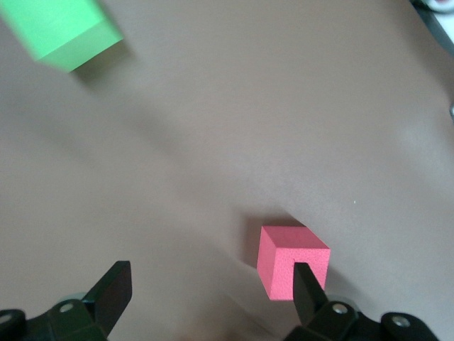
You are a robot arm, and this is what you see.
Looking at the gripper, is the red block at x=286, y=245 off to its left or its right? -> Right.
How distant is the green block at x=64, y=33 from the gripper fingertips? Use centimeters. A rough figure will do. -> 22 cm.
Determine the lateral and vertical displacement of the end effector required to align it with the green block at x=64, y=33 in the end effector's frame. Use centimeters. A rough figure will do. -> Left 12 cm and up 17 cm.
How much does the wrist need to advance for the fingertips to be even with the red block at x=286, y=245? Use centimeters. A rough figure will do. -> 12 cm.
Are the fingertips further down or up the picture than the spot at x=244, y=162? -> Down.
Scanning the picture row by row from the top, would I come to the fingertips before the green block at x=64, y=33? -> No.
